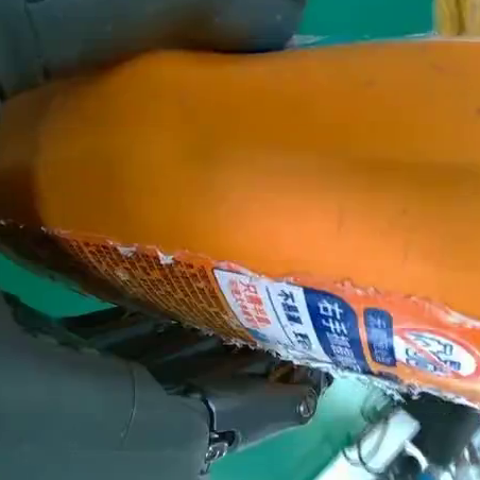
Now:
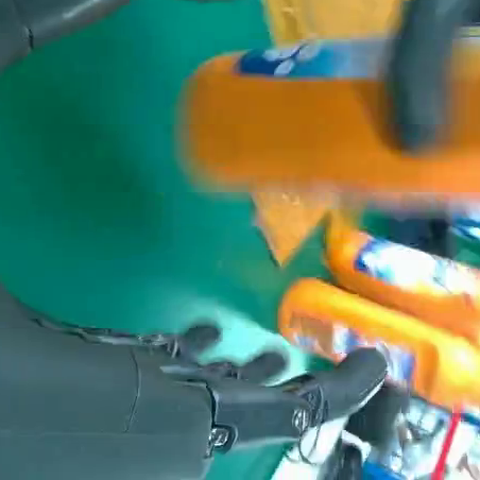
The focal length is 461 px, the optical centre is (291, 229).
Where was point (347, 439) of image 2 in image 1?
[409, 451]
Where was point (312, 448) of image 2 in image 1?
[372, 454]
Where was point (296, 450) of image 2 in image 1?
[355, 447]
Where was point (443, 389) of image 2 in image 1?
out of view
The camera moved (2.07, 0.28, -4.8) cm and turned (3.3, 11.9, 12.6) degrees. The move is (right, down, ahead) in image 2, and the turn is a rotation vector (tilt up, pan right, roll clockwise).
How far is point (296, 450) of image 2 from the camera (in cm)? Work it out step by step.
Match in image 1: (355, 447)
Lens distortion: small
With the camera's turn undone = (355, 447) rotated by (-3.3, -11.9, -12.6) degrees = (309, 467)
Parallax in y = 467 - 450 = 17 px
Pixels from centre = 467 - 229 = 238 px
Depth = (focal length · move down - pixels from centre · move ahead) / parallax = (461 · 0.28 - 238 · (-4.8)) / 17 = (129.08 - (-1142.4)) / 17 = 1271.48 / 17 = 74.8 cm
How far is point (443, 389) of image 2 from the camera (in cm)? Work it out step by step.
Match in image 1: out of view, so can't triangulate
Depth ≈ 51.4 cm
